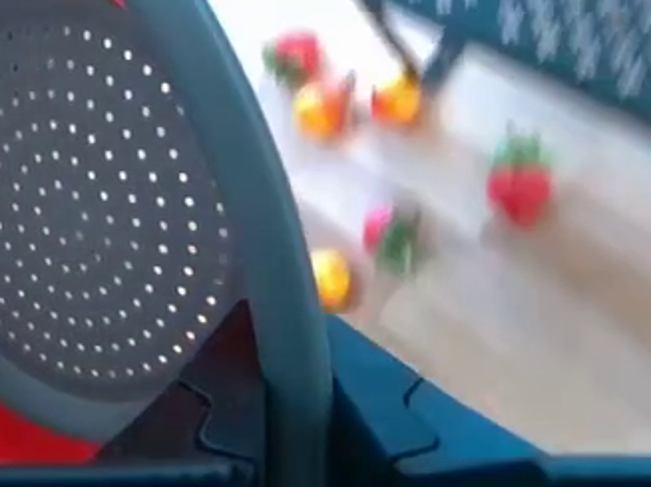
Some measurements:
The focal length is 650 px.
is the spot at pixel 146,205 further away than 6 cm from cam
Yes.
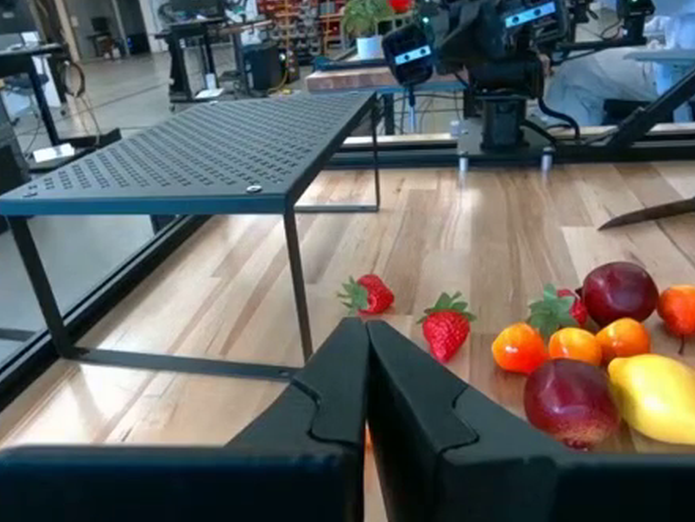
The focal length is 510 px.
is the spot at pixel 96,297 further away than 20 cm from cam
Yes.
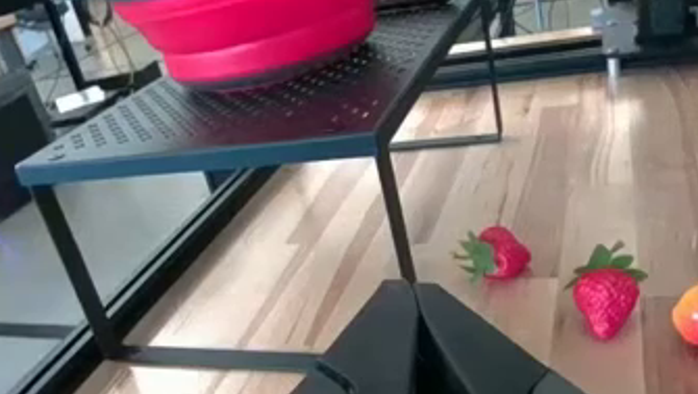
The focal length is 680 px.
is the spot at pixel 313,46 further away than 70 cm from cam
No.
